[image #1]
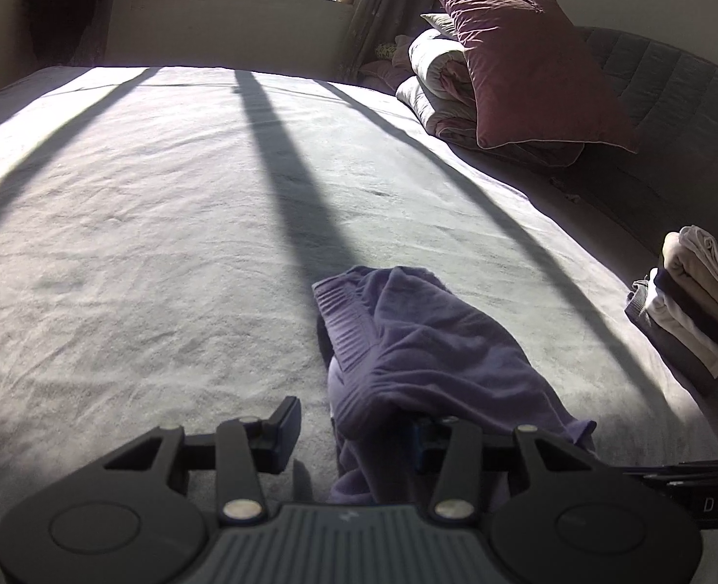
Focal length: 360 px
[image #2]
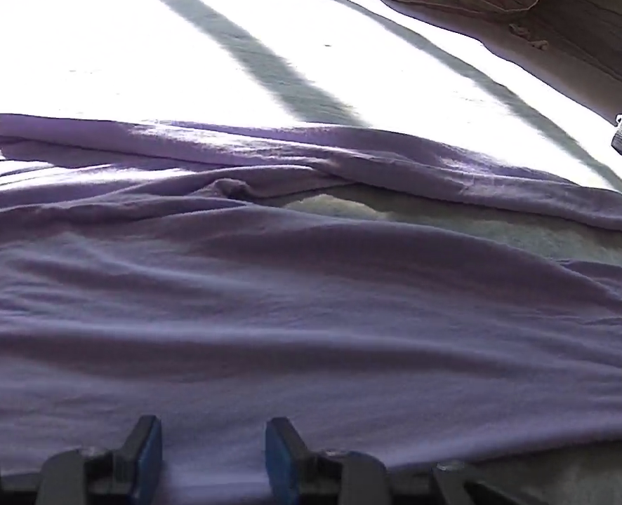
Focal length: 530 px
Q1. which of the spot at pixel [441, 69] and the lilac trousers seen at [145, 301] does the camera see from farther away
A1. spot at pixel [441, 69]

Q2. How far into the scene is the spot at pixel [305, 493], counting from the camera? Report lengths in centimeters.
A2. 10.2

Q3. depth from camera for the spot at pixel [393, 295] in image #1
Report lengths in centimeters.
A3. 19.2

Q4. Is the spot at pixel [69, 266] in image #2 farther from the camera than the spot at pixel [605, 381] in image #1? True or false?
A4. False

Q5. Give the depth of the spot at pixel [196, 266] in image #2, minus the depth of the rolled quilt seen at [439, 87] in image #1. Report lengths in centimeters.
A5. -63.4

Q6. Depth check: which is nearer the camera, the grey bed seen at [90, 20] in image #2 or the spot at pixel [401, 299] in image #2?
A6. spot at pixel [401, 299] in image #2

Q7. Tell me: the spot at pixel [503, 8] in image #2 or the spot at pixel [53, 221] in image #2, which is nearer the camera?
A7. spot at pixel [53, 221] in image #2

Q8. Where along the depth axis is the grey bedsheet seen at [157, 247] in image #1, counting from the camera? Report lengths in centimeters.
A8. 25.2

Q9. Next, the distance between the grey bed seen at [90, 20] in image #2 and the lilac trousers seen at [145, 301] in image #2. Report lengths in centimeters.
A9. 48.7

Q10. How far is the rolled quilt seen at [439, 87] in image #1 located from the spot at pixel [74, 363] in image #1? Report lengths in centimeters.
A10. 100.4

